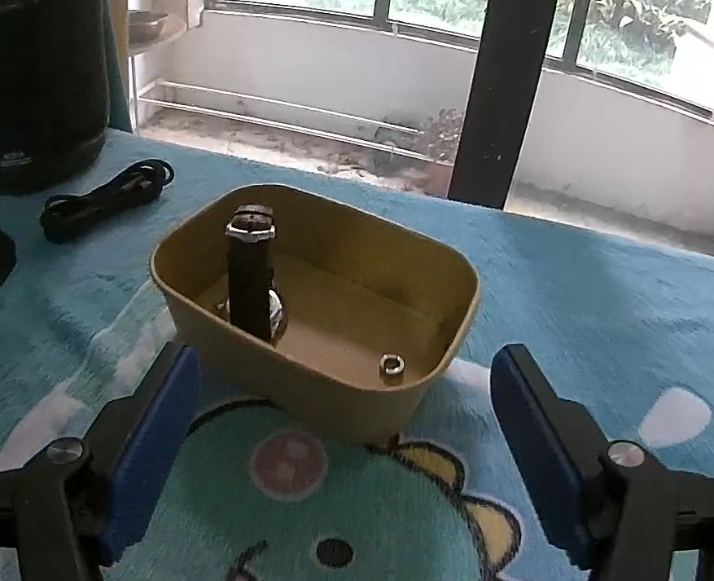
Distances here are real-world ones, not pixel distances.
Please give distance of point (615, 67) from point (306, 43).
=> 120 centimetres
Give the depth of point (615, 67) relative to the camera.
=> 156 centimetres
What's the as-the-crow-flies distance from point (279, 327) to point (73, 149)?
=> 24 centimetres
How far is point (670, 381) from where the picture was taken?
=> 27 centimetres
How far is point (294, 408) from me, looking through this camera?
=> 24 centimetres
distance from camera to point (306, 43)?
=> 174 centimetres
